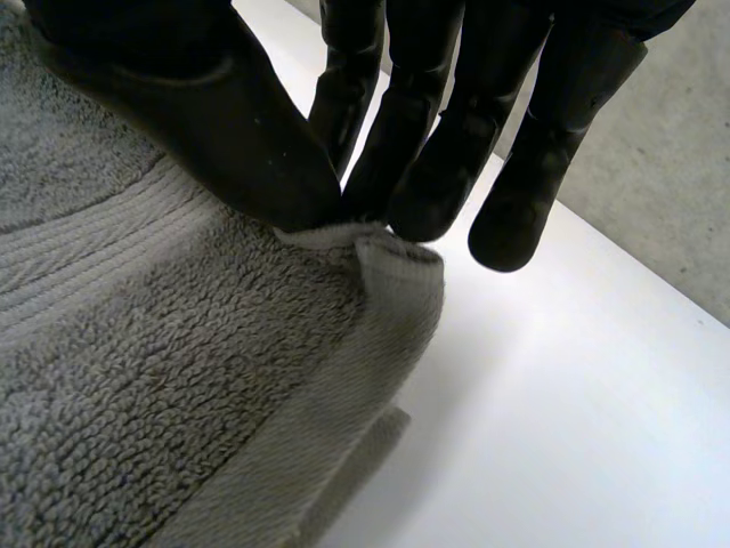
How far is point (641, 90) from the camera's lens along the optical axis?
0.424m

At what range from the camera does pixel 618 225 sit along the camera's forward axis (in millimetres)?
465

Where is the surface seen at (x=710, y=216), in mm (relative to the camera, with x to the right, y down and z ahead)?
(327, -50, 417)

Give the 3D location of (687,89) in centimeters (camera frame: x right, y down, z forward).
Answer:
(29.6, -16.4, 40.4)

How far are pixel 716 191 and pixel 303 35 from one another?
0.473 metres

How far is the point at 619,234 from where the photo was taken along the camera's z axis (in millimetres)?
466

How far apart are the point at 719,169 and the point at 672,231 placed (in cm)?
6.6

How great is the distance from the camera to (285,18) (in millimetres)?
573

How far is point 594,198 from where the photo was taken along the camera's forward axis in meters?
0.472

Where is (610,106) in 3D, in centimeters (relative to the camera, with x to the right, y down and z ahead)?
(24.8, -16.2, 44.3)

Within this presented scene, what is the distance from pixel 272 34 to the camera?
1.640 feet

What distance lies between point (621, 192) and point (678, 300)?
12.0 centimetres

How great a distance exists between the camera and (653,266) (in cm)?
45.5

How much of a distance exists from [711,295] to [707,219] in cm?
7.4

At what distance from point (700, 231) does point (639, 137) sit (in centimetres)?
10.7

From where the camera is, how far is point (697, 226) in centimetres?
42.5

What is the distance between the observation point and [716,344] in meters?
0.374
